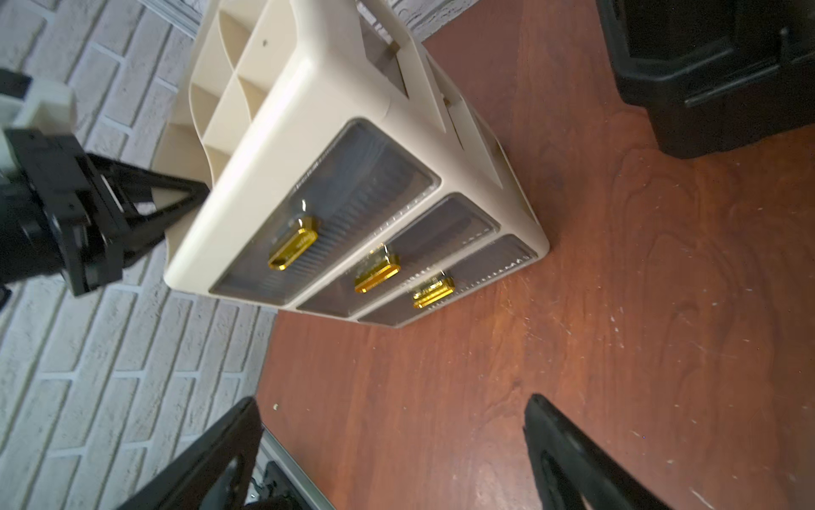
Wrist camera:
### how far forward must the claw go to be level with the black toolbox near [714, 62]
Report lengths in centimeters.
The black toolbox near [714, 62] is 9.3 cm ahead.

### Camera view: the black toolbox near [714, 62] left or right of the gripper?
Hmm, right.

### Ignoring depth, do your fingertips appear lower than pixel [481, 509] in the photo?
No.

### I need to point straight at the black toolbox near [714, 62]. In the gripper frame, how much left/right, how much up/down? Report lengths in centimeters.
It's 14.6 cm right and 10.1 cm up in the gripper's frame.

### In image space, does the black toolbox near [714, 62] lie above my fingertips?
Yes.

